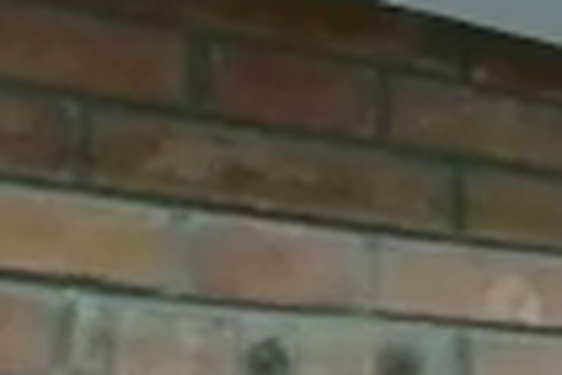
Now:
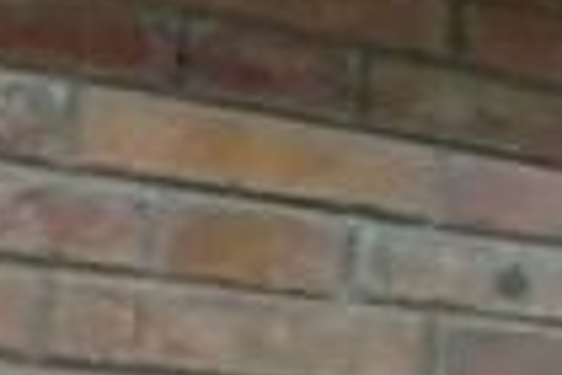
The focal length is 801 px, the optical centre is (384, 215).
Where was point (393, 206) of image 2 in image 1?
[119, 275]
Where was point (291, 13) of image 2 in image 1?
[5, 64]
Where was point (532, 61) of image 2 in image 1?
[293, 105]
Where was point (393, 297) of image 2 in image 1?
out of view
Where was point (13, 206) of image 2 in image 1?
out of view
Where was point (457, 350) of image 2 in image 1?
out of view
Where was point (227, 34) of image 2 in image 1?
out of view
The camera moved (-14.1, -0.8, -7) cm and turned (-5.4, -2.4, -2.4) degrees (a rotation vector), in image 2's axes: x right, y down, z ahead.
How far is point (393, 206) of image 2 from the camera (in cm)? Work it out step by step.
Same point in image 1: (119, 275)
Lens distortion: too large to triangulate
Estimated depth ≈ 52.5 cm
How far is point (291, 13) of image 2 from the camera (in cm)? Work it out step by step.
Same point in image 1: (5, 64)
Lens distortion: too large to triangulate
Estimated depth ≈ 51.7 cm
